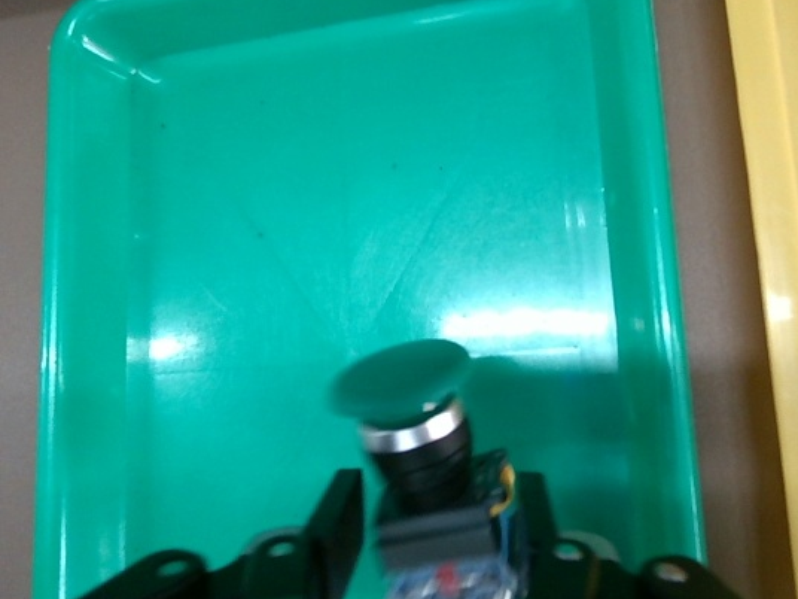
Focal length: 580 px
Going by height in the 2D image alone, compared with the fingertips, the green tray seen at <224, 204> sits higher.
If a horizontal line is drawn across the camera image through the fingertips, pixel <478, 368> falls above it.
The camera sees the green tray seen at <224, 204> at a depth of 0.252m.
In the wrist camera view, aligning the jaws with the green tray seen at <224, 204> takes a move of 0.101m left and 0.089m up.
